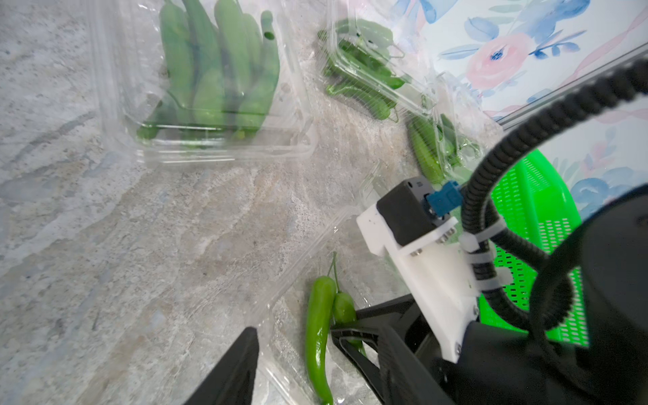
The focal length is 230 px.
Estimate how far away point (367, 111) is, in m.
0.321
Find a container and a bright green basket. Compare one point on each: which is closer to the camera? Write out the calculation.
Container: pixel (133, 87), depth ≈ 17.7 cm
Bright green basket: pixel (520, 193), depth ≈ 33.5 cm
Comparison: 17.7 < 33.5
Closer to the camera: container
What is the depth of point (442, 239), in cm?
12.5
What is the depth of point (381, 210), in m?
0.140
